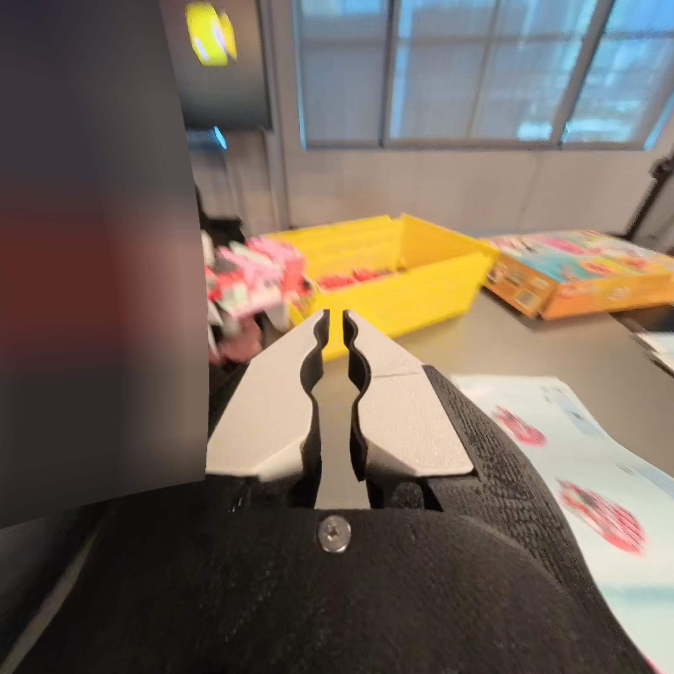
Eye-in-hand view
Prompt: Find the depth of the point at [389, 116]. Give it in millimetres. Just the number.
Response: 2446

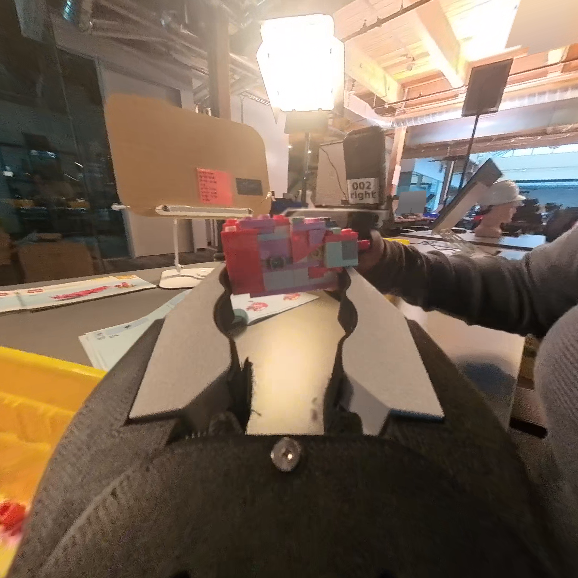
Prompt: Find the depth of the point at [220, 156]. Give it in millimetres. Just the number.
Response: 577

